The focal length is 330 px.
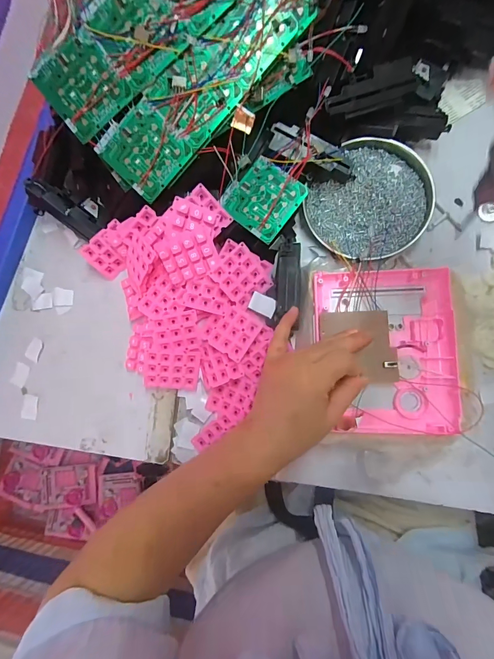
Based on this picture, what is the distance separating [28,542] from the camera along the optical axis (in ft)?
3.452

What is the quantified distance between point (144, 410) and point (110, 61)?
1.172 feet

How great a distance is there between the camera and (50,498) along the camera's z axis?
1035 millimetres

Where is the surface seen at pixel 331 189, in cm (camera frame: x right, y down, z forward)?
(9.6, -15.9, 37.2)

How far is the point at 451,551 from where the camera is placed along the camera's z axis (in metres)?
0.377

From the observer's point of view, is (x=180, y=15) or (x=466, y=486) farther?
(x=466, y=486)

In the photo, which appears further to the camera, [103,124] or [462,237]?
[462,237]

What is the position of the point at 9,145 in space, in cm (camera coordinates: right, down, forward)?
(-30.3, -23.4, 41.7)

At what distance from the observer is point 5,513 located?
1187mm

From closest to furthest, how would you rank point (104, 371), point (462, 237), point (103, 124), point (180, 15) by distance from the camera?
1. point (180, 15)
2. point (103, 124)
3. point (462, 237)
4. point (104, 371)

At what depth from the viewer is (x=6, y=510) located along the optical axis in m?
1.190

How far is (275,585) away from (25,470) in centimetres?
111.7

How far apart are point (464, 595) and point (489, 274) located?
301 millimetres

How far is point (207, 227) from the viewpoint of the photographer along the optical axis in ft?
1.127

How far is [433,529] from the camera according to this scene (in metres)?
0.396

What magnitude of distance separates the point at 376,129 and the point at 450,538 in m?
0.487

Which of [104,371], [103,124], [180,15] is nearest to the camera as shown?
[180,15]

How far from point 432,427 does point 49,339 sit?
17.98 inches

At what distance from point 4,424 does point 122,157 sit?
0.358 meters

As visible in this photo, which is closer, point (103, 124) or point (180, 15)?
point (180, 15)

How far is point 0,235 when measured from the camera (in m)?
0.420

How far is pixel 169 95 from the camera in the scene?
31.9 cm

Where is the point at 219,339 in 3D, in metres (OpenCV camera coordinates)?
(-0.030, 0.011, 0.358)
